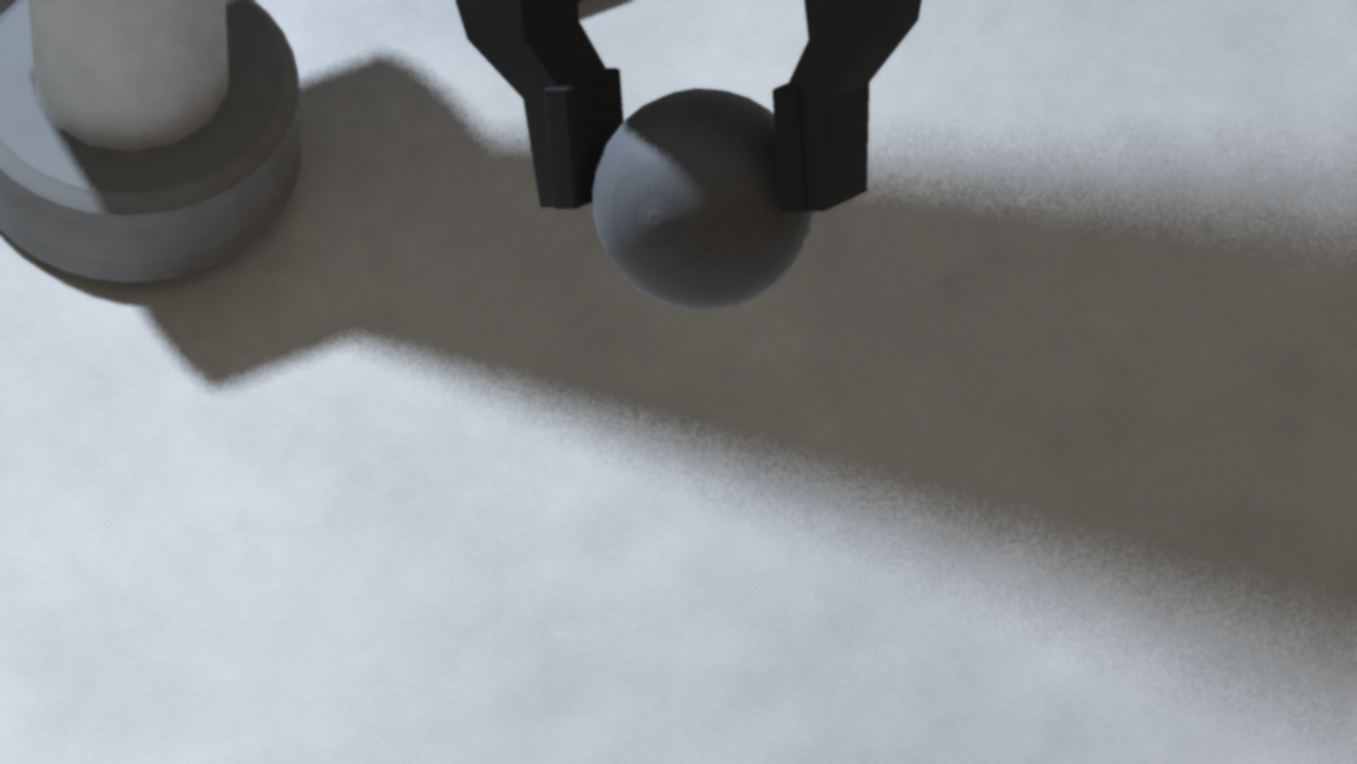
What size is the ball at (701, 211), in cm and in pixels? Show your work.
Real span: about 4.2 cm
Endpoints: (654, 99), (739, 303)
Apparent span = sqrt((739 - 654)^2 + (303 - 99)^2) = 221 px
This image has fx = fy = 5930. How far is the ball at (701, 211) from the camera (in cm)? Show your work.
Depth = focal length * real span / apparent span = 5930 * 4.2 / 221 = 112.7 cm
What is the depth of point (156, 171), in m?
1.498
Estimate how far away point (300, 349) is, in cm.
150.8
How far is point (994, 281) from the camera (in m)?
1.529
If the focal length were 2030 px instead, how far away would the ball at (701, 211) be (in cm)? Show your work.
Depth = focal length * real span / apparent span = 2030 * 4.2 / 221 = 38.6 cm
